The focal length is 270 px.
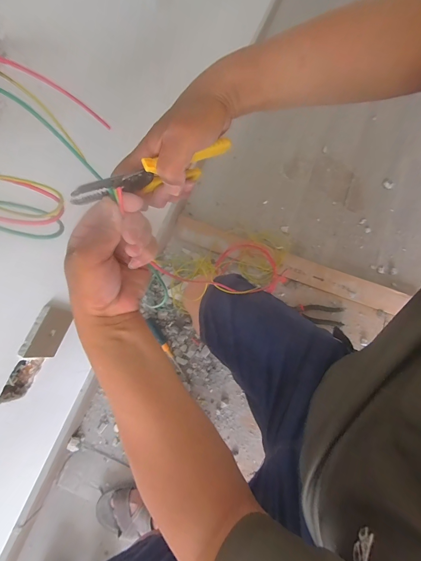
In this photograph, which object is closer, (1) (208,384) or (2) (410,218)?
(1) (208,384)

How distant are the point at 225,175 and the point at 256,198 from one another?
0.428ft

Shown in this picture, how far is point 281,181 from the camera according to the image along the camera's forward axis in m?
0.938

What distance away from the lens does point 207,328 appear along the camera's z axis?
55.3cm

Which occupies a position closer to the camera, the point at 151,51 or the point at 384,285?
the point at 151,51

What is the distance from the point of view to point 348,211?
91.5 centimetres

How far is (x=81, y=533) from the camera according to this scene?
0.712 metres

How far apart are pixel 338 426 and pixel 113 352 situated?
258 millimetres

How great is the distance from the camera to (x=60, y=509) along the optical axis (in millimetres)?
732

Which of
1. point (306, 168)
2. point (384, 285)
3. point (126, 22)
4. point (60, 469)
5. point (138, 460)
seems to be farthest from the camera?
point (306, 168)

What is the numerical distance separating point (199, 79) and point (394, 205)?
0.922 m

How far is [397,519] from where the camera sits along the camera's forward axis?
0.597 ft

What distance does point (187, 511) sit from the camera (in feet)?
0.721

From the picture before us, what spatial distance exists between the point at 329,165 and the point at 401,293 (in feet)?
1.600

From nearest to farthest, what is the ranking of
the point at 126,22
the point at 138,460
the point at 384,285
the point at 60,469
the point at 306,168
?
the point at 138,460
the point at 126,22
the point at 60,469
the point at 384,285
the point at 306,168

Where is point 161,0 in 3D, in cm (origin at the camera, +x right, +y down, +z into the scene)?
(-8.5, -48.5, 47.6)

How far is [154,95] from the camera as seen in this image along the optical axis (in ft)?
2.017

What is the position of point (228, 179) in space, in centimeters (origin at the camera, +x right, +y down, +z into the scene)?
(6.2, -34.2, 92.9)

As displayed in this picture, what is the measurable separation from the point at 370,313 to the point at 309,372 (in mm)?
454

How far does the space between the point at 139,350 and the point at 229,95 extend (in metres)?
0.251

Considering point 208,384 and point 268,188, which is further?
point 268,188

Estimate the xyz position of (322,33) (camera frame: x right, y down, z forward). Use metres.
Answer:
(0.093, -0.204, 0.227)

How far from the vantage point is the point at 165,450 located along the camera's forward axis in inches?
9.34
